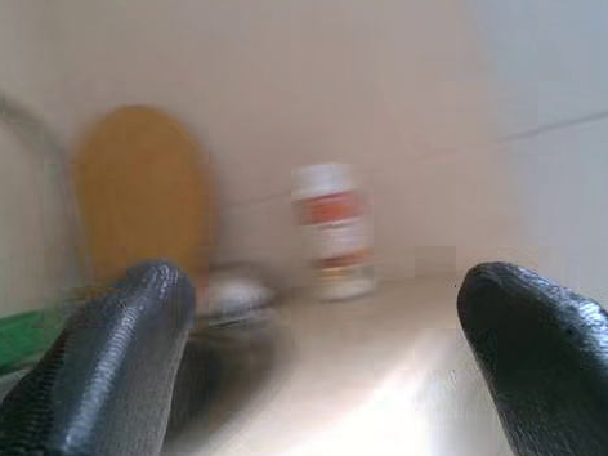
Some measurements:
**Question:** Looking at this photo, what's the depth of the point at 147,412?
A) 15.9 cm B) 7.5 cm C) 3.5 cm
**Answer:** B)

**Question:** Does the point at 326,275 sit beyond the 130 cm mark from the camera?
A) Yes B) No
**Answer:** B)

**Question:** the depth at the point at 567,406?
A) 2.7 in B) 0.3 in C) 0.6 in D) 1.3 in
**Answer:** A)

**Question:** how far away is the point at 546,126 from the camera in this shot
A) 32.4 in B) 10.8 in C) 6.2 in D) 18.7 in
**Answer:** D)

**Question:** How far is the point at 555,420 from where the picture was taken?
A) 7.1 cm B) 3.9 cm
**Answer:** A)

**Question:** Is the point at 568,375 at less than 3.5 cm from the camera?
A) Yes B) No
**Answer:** B)

